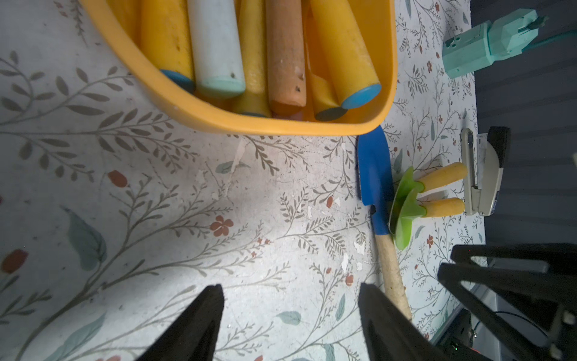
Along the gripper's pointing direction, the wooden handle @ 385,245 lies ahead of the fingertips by 9.7 centimetres.
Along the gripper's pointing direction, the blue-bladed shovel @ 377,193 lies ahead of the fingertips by 12.6 centimetres.
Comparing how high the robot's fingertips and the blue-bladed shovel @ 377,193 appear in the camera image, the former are lower.
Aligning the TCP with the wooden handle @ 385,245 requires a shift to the right.
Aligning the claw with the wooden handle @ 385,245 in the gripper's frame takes 10.2 centimetres right and 6.3 centimetres down.
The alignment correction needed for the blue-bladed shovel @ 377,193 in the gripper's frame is 9.8 centimetres right and 2.2 centimetres down.
